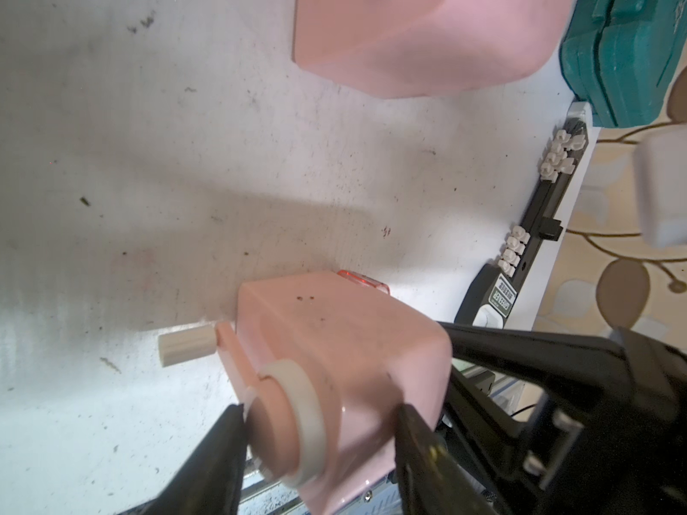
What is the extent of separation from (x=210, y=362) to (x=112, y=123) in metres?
0.099

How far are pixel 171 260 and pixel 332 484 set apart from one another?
94mm

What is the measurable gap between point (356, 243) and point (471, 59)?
102mm

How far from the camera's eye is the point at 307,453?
83 mm

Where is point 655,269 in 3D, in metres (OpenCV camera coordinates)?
(0.458, 0.016, 0.464)

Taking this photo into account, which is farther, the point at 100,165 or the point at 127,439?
the point at 127,439

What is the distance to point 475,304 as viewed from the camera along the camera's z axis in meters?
0.290

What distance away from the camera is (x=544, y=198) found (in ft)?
1.078

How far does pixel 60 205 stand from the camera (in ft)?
0.275

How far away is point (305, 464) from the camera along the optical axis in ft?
0.274

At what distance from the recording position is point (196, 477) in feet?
0.204

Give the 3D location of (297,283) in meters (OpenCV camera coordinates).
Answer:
(-0.022, 0.012, 0.136)

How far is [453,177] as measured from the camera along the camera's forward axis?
0.224 meters

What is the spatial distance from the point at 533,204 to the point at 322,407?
33.7 centimetres

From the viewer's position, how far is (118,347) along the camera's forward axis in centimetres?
10.5

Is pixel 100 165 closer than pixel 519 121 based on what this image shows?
Yes

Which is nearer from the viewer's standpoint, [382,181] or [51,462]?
[51,462]

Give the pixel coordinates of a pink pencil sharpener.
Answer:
(338,357)
